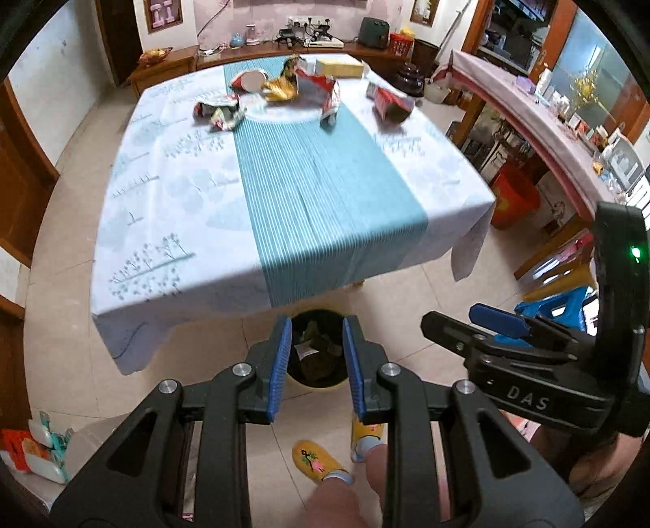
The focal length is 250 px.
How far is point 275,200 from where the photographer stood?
0.321m

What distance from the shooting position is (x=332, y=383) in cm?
68.3

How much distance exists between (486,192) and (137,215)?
591mm

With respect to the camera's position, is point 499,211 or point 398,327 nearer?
point 398,327

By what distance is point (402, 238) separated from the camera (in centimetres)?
34.4

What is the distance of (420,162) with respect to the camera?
1.287ft

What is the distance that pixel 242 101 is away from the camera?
0.436 metres

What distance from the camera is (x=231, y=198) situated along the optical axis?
12.44 inches

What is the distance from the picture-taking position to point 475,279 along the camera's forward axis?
3.588 feet

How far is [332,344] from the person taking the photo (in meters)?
0.836

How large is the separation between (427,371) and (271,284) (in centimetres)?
87.7

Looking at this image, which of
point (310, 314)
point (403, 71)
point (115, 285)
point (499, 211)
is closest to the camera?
point (115, 285)

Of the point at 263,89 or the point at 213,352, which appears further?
the point at 213,352

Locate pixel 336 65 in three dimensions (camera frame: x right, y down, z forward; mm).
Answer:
(46, -490, 498)

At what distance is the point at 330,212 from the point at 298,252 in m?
0.072

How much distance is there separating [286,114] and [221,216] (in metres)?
0.258

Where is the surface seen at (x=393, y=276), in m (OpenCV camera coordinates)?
(0.324, 0.085, 1.052)
